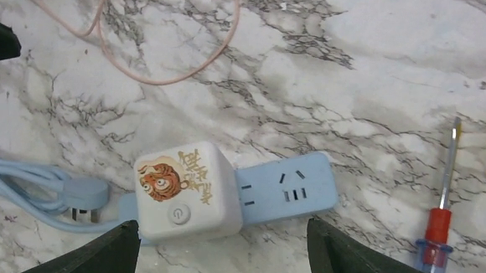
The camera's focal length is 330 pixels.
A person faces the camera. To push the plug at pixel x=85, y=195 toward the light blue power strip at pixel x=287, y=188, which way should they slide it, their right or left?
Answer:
left
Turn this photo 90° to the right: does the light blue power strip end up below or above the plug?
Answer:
below
